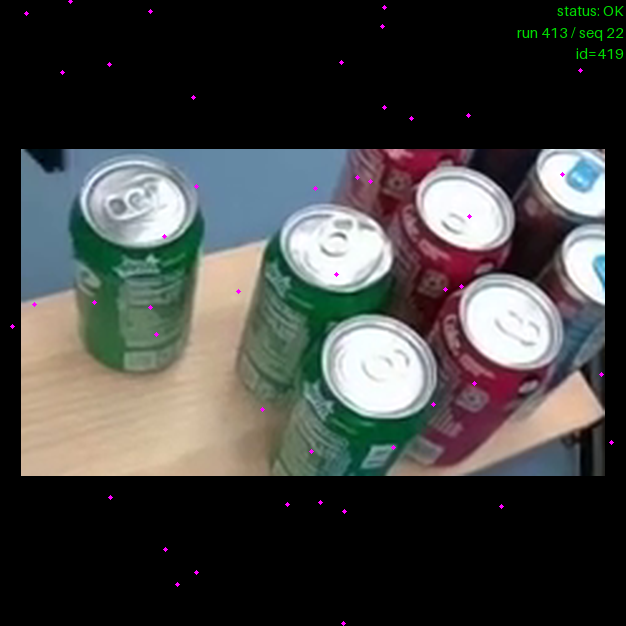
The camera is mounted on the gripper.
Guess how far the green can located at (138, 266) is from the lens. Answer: 38.4 cm.
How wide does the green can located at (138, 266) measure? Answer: 6.0 cm.
